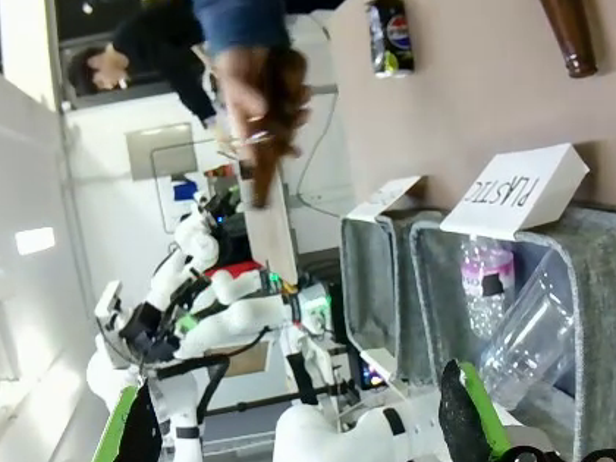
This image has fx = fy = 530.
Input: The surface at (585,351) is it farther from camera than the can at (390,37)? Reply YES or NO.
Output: NO.
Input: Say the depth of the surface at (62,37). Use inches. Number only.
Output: 217.4
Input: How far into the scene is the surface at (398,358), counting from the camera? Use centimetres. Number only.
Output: 67.2
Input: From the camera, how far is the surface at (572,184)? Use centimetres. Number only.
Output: 40.4
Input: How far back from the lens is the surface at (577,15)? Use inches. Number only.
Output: 14.3
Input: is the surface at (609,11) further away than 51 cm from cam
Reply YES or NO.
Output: NO.
